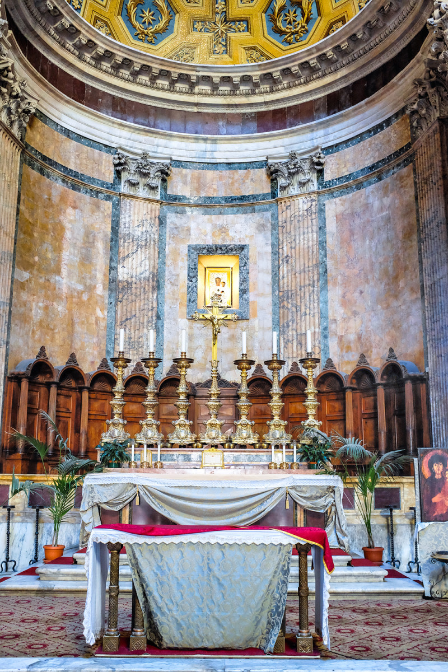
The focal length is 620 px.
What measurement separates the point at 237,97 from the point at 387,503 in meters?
10.8

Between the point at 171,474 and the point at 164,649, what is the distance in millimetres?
3310

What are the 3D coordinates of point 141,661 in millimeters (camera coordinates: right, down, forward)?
(-598, 2359, 4508)

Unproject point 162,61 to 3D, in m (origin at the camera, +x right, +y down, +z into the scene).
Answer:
(-1.51, -6.71, 15.19)

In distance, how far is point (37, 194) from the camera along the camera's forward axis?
13.1 meters

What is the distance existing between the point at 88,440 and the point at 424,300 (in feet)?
23.8

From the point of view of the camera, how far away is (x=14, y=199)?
12.1 meters

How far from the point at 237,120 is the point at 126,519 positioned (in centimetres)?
1152

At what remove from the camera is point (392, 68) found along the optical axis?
13562 mm

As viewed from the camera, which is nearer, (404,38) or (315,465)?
(315,465)

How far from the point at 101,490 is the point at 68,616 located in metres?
1.63

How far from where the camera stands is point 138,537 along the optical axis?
4.80 m

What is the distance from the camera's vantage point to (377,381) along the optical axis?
1220cm

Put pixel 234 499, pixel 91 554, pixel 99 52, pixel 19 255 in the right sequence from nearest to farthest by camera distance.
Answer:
pixel 91 554
pixel 234 499
pixel 19 255
pixel 99 52

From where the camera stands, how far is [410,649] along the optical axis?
16.4 ft

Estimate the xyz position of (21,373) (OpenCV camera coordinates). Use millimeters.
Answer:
(-3742, 686, 11469)

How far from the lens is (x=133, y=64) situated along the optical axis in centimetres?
1500

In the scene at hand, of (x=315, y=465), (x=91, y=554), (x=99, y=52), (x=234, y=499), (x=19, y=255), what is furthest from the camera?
(x=99, y=52)

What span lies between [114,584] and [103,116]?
489 inches

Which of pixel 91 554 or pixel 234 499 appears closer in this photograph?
pixel 91 554

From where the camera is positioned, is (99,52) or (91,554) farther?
(99,52)

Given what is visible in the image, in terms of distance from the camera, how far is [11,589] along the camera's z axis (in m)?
7.10

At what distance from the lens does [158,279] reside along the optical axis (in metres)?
14.9
